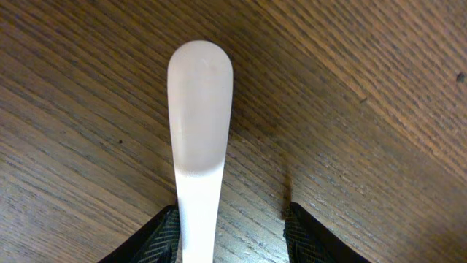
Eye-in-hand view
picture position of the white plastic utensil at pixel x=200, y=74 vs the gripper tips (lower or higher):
higher
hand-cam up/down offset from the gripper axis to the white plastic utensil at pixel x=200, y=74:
up by 5.6 cm
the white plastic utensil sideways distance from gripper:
left by 1.0 cm
